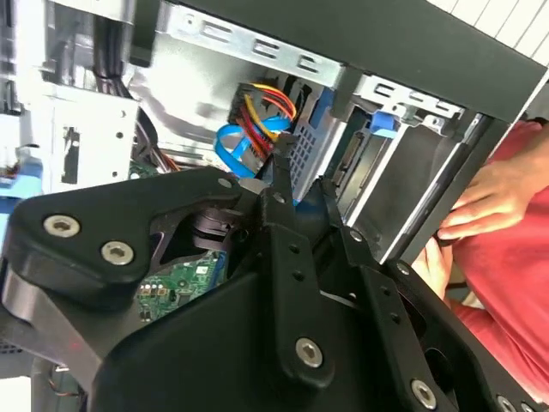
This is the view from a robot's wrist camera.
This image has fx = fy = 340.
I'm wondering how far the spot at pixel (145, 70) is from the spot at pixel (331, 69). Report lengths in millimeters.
195 millimetres
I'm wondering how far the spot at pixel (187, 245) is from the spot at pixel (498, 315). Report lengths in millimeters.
770 millimetres
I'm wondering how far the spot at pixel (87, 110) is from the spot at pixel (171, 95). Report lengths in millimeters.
178 millimetres
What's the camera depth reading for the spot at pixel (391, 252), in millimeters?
266 millimetres
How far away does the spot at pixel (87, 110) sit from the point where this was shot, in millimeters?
142 millimetres
